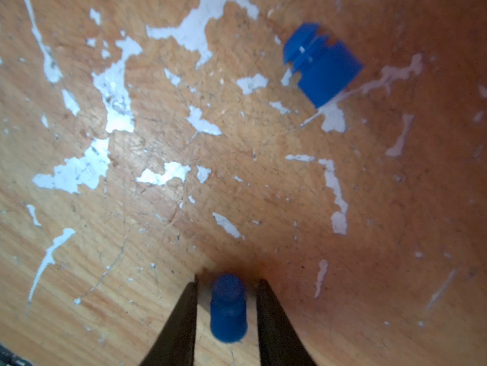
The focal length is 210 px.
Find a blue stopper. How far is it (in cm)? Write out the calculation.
Location: (229, 303)
Opposite edges: (210, 309), (246, 306)
Apparent size = sqrt((246 - 210)**2 + (309 - 306)**2) = 36 px
Real size ~ 1.5 cm
Depth = focal length * real size / apparent size = 210 * 1.5 / 36 = 8.8 cm
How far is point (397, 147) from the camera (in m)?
0.077
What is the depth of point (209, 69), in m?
0.074
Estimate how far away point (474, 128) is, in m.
0.074
